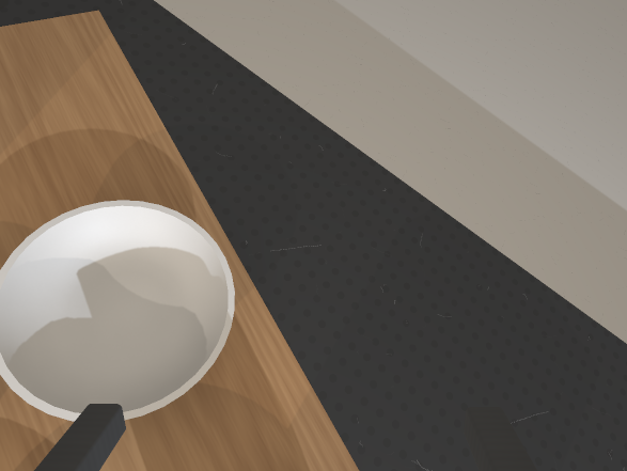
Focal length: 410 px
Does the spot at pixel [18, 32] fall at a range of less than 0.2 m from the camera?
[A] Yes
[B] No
B
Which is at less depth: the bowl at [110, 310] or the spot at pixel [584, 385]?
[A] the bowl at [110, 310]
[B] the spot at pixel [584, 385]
A
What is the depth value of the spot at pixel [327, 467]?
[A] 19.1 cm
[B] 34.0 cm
A
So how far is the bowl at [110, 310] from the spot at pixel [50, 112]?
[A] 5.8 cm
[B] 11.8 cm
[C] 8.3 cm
B
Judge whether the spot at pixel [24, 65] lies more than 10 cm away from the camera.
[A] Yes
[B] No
A
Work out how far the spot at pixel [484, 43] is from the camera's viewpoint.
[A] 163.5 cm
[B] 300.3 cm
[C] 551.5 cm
A
